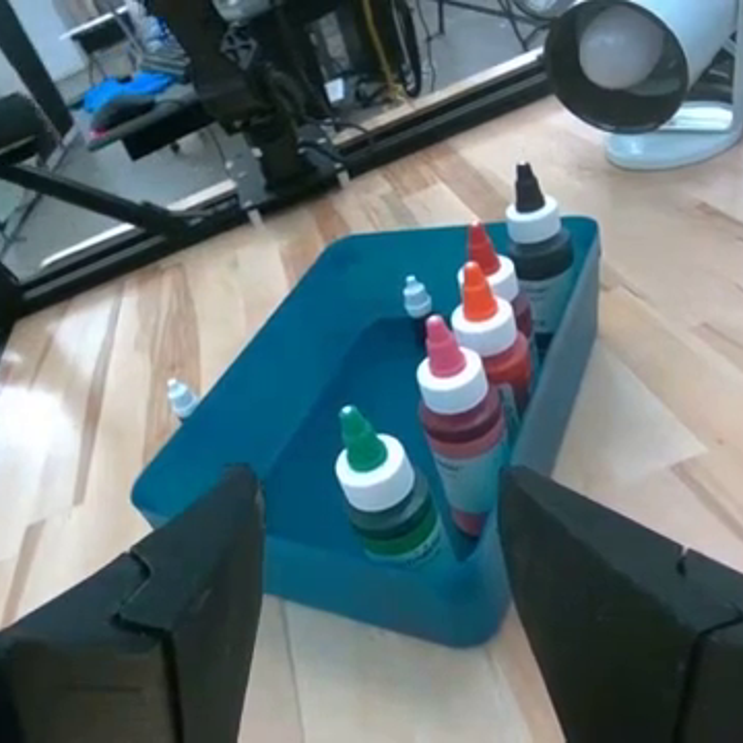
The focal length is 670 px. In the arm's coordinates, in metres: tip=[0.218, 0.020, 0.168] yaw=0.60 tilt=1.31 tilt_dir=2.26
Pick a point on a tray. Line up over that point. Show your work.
Tray: pixel (331, 358)
Where the gripper would land: below the picture
Error right in the picture ≈ -0.063 m
Error up in the picture ≈ 0.314 m
Picture right, in the arm's axes = (cos(yaw), sin(yaw)) = (cos(0.60), sin(0.60)) = (0.825, 0.565)
Picture up, in the arm's axes = (-sin(yaw), cos(yaw)) = (-0.565, 0.825)
Move = error right × picture right + error up × picture up = -0.063 × (0.825, 0.565) + 0.314 × (-0.565, 0.825) = (-0.229, 0.223) m
Goal = tip + move = (0.218, 0.020) + (-0.229, 0.223) = (-0.011, 0.243) m
Distance to move = √((-0.229)² + 0.223²) = 0.320 m
Lined up before the move (within 0.02 m)? 0.320 ≥ 0.02, so no
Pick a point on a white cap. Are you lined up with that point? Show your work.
White cap: pixel (378, 488)
Where the gripper would land: below the picture
Error right in the picture ≈ -0.020 m
Error up in the picture ≈ 0.098 m
Picture right, in the arm's axes = (cos(yaw), sin(yaw)) = (cos(0.60), sin(0.60)) = (0.825, 0.565)
Picture up, in the arm's axes = (-sin(yaw), cos(yaw)) = (-0.565, 0.825)
Move = error right × picture right + error up × picture up = -0.020 × (0.825, 0.565) + 0.098 × (-0.565, 0.825) = (-0.072, 0.070) m
Goal = tip + move = (0.218, 0.020) + (-0.072, 0.070) = (0.146, 0.090) m
Distance to move = √((-0.072)² + 0.070²) = 0.100 m
Lined up (within 0.02 m)? 0.100 ≥ 0.02, so no
